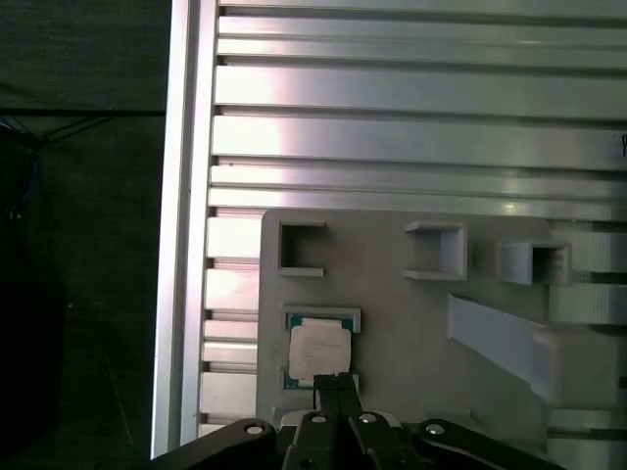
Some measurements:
<question>Which has the larger distance to the camera, the spot at (550, 349) or the spot at (342, 90)? Answer in a sentence.</question>
<answer>Checking the spot at (550, 349) against the spot at (342, 90), the farther from the camera turns out to be the spot at (342, 90).</answer>
<question>Could you estimate how far the spot at (72, 295) is from the camera? Measure in cm. A rough figure will do. Answer in a sentence.</question>
<answer>The distance between the lens and the spot at (72, 295) is 115 cm.</answer>
<question>how far away is the spot at (25, 233) from the camera in this shot
Measure in cm. A rough figure will do. Answer in a sentence.</question>
<answer>The distance from the camera to the spot at (25, 233) is 116 cm.</answer>
<question>i need the depth for the spot at (366, 289)
Measure in cm. A rough figure will do. Tell me briefly.</question>
<answer>The spot at (366, 289) sits 29 cm from the camera.</answer>
<question>The spot at (550, 349) and the spot at (278, 266): distance? Measure in cm. A rough figure will do. Answer in a sentence.</question>
<answer>The spot at (278, 266) lies at a distance from the spot at (550, 349) of about 16 cm.</answer>
<question>How far off is the spot at (253, 253) from the spot at (25, 233)? Measure in cm. A rough figure will do. Answer in a sentence.</question>
<answer>The distance of the spot at (25, 233) from the spot at (253, 253) is about 119 cm.</answer>
<question>Taking the spot at (278, 266) as the reference, how far behind it is the spot at (253, 253) in depth? Measure in cm. A rough figure will do. Answer in a sentence.</question>
<answer>The depth of the spot at (253, 253) exceeds that of the spot at (278, 266) by 5 cm.</answer>
<question>Determine the distance from the spot at (366, 289) to the spot at (72, 295). Measure in cm. A rough figure will do. Answer in a sentence.</question>
<answer>In the real scene, the spot at (366, 289) and the spot at (72, 295) are separated by 115 cm, point to point.</answer>
